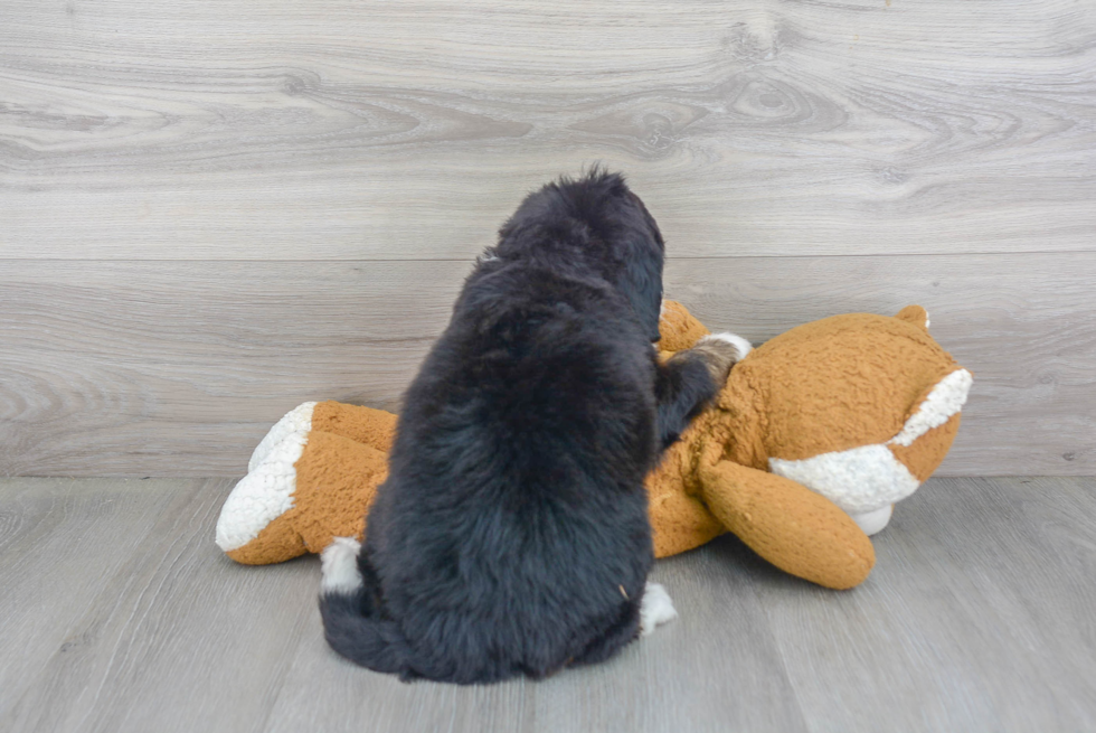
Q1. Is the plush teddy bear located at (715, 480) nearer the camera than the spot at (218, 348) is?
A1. Yes

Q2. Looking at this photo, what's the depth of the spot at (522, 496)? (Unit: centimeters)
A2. Around 47.5 centimeters

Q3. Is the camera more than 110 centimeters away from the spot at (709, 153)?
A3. No

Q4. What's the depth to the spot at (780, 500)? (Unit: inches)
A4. Around 21.3 inches

